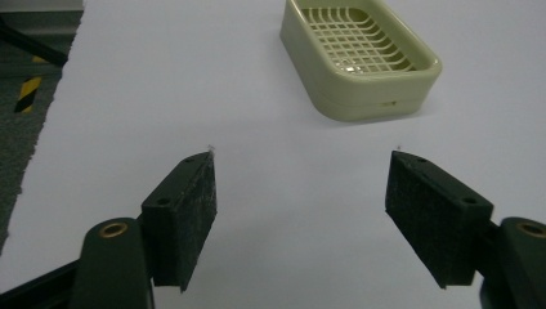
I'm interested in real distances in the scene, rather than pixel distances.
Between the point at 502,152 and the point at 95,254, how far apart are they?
0.768 ft

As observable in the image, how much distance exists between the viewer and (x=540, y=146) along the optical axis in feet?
0.642

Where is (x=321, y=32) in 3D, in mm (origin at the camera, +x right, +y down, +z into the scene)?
(39, -98, 224)

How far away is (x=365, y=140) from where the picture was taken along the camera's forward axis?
0.181m

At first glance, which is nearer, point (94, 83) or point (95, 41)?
point (94, 83)

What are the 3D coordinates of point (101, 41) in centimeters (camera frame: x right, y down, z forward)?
(-13.4, -8.8, 21.5)

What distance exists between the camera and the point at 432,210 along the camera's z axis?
7.8 centimetres

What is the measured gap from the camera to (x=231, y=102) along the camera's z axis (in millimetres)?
189

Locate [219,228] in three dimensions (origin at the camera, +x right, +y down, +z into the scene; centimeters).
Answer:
(-2.6, 3.6, 13.6)

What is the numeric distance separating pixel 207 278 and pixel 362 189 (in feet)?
0.307

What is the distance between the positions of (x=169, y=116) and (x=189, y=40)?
0.284ft

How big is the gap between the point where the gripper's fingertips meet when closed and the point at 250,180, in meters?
0.047

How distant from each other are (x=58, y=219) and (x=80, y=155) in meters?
0.038

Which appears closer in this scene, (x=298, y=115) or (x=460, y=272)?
(x=460, y=272)

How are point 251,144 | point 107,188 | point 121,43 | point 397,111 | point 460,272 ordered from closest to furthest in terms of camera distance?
point 460,272 → point 107,188 → point 251,144 → point 397,111 → point 121,43

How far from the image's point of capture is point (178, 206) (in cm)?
6.8

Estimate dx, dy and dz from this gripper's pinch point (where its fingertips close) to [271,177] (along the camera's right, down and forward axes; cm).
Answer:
(-1.1, 0.5, 4.3)

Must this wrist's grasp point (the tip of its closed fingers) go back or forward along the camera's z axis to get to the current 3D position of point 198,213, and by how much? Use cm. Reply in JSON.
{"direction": "back", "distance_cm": 3.0}

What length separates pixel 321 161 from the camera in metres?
0.167

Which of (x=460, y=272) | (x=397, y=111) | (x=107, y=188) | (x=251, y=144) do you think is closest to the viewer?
(x=460, y=272)

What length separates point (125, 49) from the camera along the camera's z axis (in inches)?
8.37

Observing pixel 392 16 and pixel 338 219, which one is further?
pixel 392 16

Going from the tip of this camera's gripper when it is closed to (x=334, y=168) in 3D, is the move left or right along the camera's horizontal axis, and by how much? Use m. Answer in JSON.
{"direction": "right", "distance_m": 0.026}

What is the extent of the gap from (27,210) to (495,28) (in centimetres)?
42.9

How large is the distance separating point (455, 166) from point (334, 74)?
0.097 metres

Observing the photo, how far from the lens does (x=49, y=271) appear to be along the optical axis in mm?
117

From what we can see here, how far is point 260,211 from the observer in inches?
5.65
